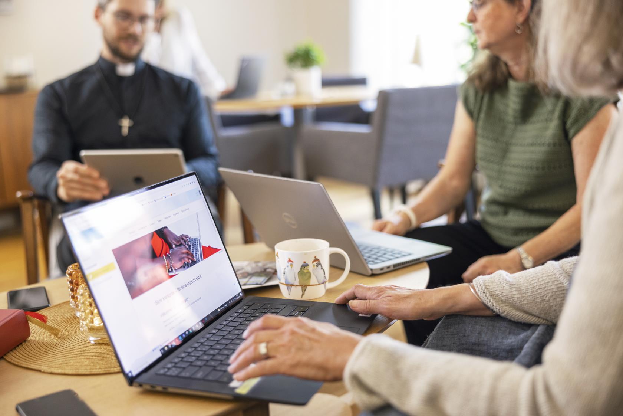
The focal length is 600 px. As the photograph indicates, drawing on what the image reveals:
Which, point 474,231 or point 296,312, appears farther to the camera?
point 474,231

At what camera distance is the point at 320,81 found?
419 centimetres

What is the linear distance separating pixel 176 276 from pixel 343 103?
2.66 meters

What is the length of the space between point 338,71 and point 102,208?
5321mm

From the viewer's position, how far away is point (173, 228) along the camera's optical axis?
0.92 metres

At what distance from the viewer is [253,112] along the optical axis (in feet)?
15.3

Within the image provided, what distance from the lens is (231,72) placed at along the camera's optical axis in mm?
5738

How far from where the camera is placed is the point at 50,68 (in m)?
4.47

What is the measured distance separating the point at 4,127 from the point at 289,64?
72.6 inches

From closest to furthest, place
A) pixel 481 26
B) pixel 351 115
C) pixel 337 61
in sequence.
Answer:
pixel 481 26
pixel 351 115
pixel 337 61

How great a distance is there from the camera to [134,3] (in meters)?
2.19

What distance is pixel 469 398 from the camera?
2.04ft

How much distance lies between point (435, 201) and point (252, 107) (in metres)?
1.79

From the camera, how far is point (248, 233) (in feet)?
6.14

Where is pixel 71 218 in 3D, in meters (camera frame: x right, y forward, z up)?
(-0.30, 0.74, -0.01)

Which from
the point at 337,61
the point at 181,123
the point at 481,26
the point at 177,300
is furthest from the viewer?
the point at 337,61

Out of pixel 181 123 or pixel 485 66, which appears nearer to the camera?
pixel 485 66

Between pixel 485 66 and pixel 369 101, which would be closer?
pixel 485 66

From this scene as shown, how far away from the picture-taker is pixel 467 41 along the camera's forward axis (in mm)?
3035

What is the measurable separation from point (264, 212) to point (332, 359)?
23.7 inches

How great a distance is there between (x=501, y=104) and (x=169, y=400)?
1260 mm

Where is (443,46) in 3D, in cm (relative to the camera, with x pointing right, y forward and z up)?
(109, 492, 132)

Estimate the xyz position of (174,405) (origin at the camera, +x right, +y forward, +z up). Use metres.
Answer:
(-0.17, 0.74, -0.24)
